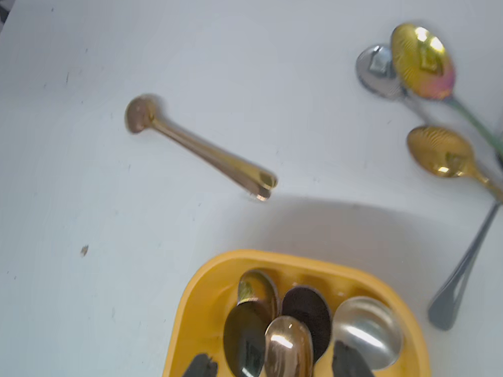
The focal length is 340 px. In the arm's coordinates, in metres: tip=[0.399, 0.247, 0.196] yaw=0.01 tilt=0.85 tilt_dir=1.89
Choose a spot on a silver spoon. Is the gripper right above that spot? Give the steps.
Silver spoon: pixel (366, 327)
Going straight down, the gripper lands at: (325, 322)
Offset right in the picture: about 0.027 m
Offset up in the picture: about -0.001 m
Picture right, in the arm's axes = (cos(yaw), sin(yaw)) = (cos(0.01), sin(0.01)) = (1.000, 0.010)
Picture up, in the arm's axes = (-sin(yaw), cos(yaw)) = (-0.010, 1.000)
Move = offset right * picture right + offset up * picture up = 0.027 * (1.000, 0.010) + (-0.001) * (-0.010, 1.000) = (0.027, -0.001) m
Goal = tip + move = (0.399, 0.247) + (0.027, -0.001) = (0.426, 0.246) m
Length of the move = sqrt(0.027^2 + (-0.001)^2) = 0.027 m
Lined up (within 0.02 m)? 0.027 >= 0.02, so no
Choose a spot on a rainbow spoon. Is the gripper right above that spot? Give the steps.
Rainbow spoon: pixel (420, 57)
Going straight down, the gripper lands at: (325, 322)
Offset right in the picture: about 0.089 m
Offset up in the picture: about 0.193 m
Picture right, in the arm's axes = (cos(yaw), sin(yaw)) = (cos(0.01), sin(0.01)) = (1.000, 0.010)
Picture up, in the arm's axes = (-sin(yaw), cos(yaw)) = (-0.010, 1.000)
Move = offset right * picture right + offset up * picture up = 0.089 * (1.000, 0.010) + 0.193 * (-0.010, 1.000) = (0.087, 0.194) m
Goal = tip + move = (0.399, 0.247) + (0.087, 0.194) = (0.486, 0.441) m
Length of the move = sqrt(0.087^2 + 0.194^2) = 0.213 m
Lined up (within 0.02 m)? 0.213 >= 0.02, so no
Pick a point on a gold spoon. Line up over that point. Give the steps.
Gold spoon: pixel (142, 115)
Going straight down, the gripper lands at: (325, 322)
Offset right in the picture: about -0.185 m
Offset up in the picture: about 0.187 m
Picture right, in the arm's axes = (cos(yaw), sin(yaw)) = (cos(0.01), sin(0.01)) = (1.000, 0.010)
Picture up, in the arm's axes = (-sin(yaw), cos(yaw)) = (-0.010, 1.000)
Move = offset right * picture right + offset up * picture up = -0.185 * (1.000, 0.010) + 0.187 * (-0.010, 1.000) = (-0.187, 0.185) m
Goal = tip + move = (0.399, 0.247) + (-0.187, 0.185) = (0.212, 0.432) m
Length of the move = sqrt((-0.187)^2 + 0.185^2) = 0.263 m
Already lined up (within 0.02 m)? 0.263 >= 0.02, so no
